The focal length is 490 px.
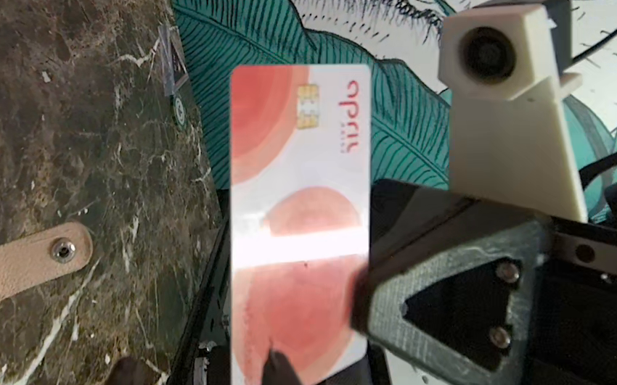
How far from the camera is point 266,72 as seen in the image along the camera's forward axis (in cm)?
11.2

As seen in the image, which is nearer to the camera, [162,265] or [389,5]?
[162,265]

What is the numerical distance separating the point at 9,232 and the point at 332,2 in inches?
18.86

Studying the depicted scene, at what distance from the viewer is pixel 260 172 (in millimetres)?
117

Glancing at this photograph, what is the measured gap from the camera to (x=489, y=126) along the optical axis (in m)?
0.207

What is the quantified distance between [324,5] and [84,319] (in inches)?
17.83

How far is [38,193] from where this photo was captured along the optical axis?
0.753 feet

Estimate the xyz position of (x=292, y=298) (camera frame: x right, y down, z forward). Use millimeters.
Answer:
(-5, 24, 130)

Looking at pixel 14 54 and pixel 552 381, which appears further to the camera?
pixel 14 54

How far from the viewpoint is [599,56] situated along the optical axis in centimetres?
60.9

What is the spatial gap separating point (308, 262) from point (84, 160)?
0.204 m

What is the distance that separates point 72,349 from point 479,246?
200mm

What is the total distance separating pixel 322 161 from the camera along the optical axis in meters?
0.128

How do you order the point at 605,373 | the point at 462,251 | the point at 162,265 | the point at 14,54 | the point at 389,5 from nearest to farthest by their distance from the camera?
the point at 462,251
the point at 605,373
the point at 14,54
the point at 162,265
the point at 389,5

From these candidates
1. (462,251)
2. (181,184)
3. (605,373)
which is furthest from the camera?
(181,184)

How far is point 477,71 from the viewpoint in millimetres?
196

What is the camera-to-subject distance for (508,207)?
18.6cm

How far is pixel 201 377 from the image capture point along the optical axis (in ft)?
1.301

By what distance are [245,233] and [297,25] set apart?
0.521 metres

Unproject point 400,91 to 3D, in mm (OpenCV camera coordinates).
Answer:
(106, -120, 628)

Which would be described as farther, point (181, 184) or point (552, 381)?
point (181, 184)

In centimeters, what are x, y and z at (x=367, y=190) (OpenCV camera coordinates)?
(1.4, -0.2, 13.8)

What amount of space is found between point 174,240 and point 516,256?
1.001 ft
